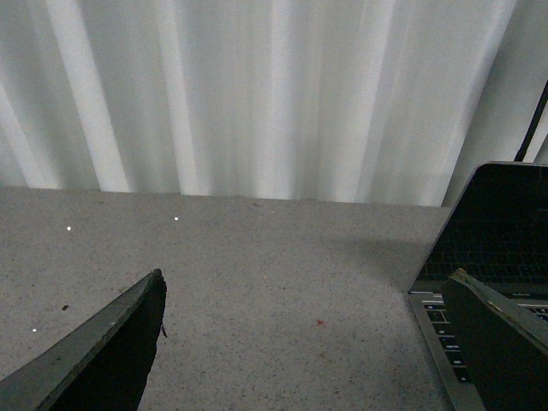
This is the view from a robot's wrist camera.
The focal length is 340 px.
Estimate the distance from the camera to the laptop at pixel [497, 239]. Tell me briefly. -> 36.5cm, roughly.
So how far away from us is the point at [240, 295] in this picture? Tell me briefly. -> The camera is 42.7cm from the point at [240, 295].
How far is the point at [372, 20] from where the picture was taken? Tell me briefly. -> 47.8cm or so.
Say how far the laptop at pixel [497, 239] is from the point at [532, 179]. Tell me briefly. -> I'd say 8.2cm.
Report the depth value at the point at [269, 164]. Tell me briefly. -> 60.2cm from the camera.
